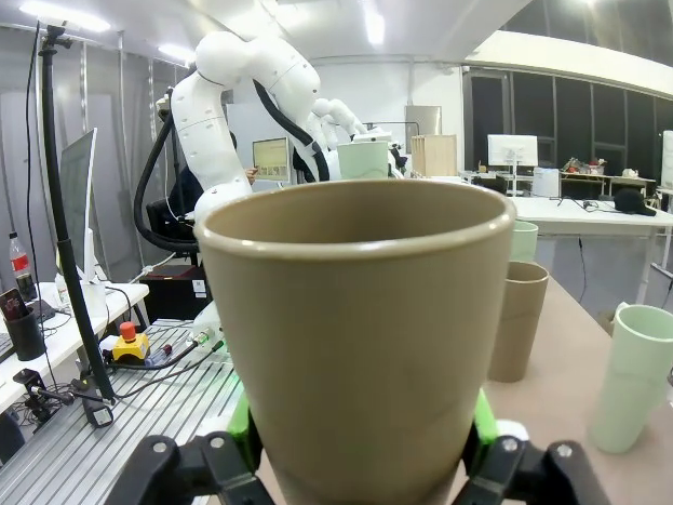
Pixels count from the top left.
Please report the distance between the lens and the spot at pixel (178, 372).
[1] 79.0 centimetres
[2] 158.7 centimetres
[1]
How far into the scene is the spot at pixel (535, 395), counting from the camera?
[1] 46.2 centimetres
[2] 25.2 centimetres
[1]
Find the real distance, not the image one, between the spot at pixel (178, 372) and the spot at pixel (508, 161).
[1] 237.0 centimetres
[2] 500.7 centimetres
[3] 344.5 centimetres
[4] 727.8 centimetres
[2]
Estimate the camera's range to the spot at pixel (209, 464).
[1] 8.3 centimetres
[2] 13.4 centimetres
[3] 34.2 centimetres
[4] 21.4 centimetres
[1]
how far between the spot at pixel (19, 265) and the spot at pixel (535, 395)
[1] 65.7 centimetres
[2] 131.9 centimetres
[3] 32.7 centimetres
[2]
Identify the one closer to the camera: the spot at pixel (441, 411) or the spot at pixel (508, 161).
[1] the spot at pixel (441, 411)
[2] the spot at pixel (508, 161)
[1]
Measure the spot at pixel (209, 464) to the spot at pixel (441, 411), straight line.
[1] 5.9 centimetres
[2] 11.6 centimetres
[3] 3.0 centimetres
[1]
